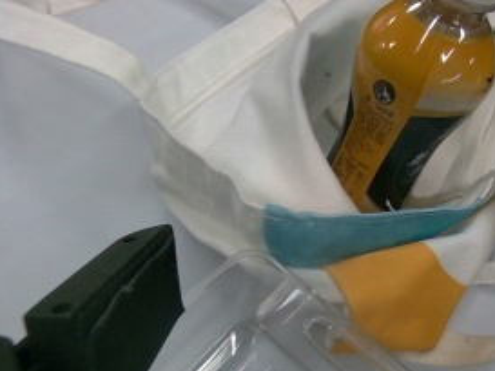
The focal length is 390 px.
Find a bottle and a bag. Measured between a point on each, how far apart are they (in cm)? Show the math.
Bottle: pixel (427, 57), depth: about 14.5 cm
Bag: pixel (242, 104), depth: about 21.6 cm
Offset in the image plane: about 8.1 cm
Depth offset = 21.6 - 14.5 = 7.1 cm
Distance = sqrt(offset in the image plane^2 + depth offset^2) = sqrt(8.1^2 + 7.1^2) = 10.8 cm
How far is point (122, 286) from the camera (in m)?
0.07
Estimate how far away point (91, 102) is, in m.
0.27
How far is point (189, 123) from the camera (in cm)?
24.5
